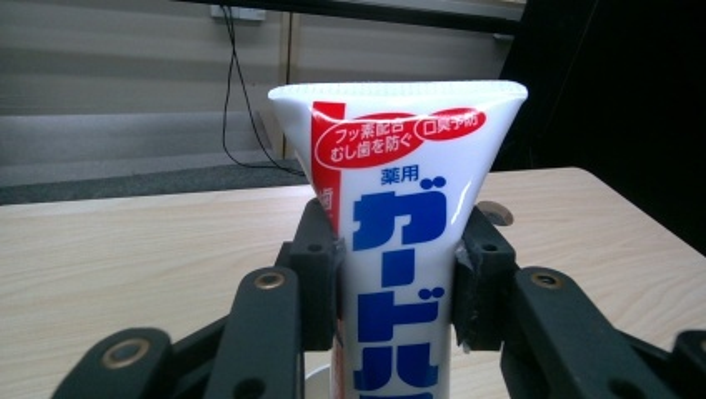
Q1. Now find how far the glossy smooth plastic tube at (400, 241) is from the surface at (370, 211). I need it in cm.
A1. 1.0 cm

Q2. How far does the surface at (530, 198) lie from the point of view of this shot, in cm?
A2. 49.1 cm

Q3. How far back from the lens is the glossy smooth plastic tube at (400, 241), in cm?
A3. 8.2 cm

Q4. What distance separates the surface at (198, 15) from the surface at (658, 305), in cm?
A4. 128.8 cm

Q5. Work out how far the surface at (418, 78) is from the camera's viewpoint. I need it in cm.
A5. 150.5 cm

